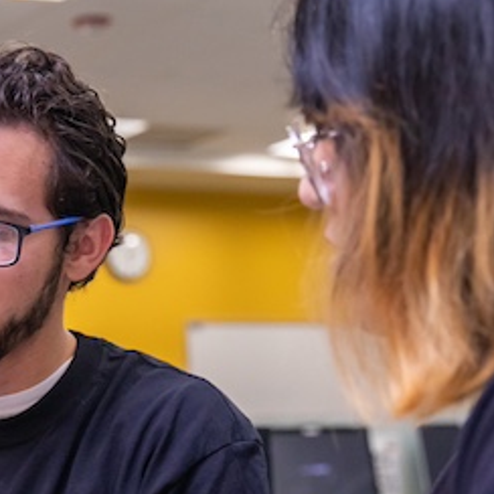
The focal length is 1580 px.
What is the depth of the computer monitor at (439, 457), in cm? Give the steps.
Edges: (432, 423), (432, 486)
Physical size ~ 28.4 cm
Apparent size = 486 - 423 = 63 px
Depth = focal length * physical size / apparent size = 1580 * 28.4 / 63 = 712.3 cm
